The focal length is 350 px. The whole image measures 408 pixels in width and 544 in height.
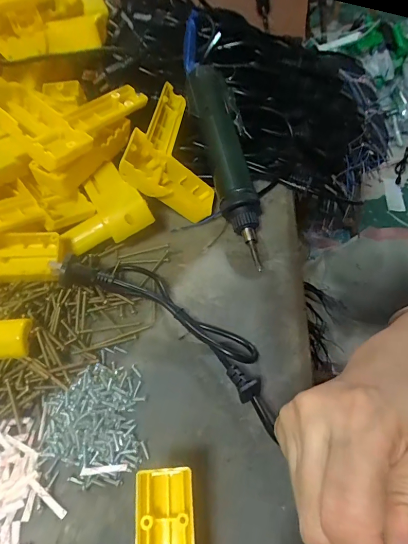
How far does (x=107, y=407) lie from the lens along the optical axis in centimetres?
28.5

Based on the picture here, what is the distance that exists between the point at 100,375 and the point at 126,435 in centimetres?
5.5

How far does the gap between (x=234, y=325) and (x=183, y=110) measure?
0.852 feet

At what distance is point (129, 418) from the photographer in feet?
0.925

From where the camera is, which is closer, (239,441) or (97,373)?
(239,441)

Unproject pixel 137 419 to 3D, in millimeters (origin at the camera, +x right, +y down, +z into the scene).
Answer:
(-53, 117, 282)

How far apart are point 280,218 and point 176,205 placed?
12.0cm

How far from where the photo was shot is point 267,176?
43.8 cm

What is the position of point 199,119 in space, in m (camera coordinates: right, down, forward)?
(-0.005, -0.175, 0.405)

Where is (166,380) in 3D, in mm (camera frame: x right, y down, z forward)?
(-32, 92, 302)

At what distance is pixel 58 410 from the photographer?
281 millimetres

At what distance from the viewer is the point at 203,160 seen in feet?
1.374

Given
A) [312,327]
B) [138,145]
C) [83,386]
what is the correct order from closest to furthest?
[83,386], [138,145], [312,327]

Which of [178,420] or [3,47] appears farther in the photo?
[3,47]

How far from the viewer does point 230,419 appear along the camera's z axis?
10.95 inches

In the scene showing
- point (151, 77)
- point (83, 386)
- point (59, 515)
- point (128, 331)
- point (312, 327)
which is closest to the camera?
point (59, 515)

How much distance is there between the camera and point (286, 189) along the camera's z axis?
17.10 inches

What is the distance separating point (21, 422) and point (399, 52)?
2265 millimetres

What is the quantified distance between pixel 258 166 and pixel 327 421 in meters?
0.354

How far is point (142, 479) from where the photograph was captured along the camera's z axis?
0.706 feet

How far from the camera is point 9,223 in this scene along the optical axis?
1.100 ft

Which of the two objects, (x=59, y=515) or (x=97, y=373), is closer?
(x=59, y=515)

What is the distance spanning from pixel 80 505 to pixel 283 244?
294 millimetres
